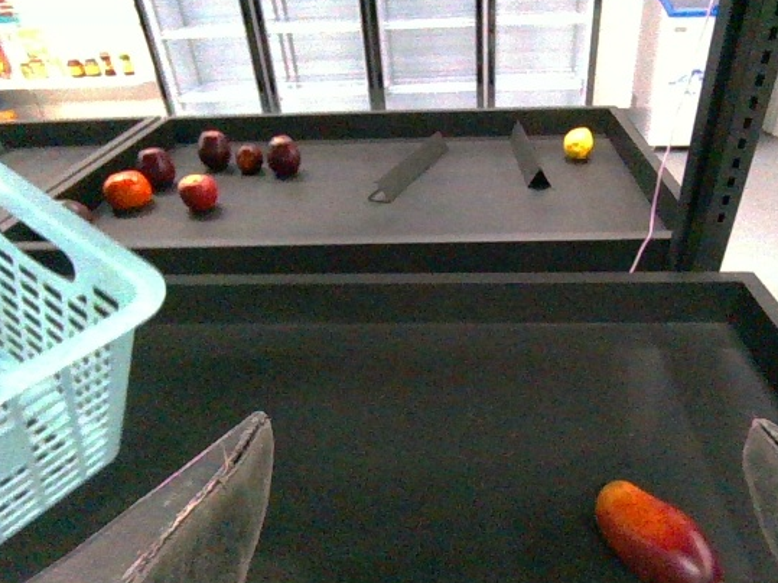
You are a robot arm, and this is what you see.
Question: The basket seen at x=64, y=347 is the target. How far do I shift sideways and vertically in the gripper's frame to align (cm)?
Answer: 24.7 cm to the left, 12.2 cm down

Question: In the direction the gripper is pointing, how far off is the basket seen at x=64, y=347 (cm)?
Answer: approximately 20.9 cm

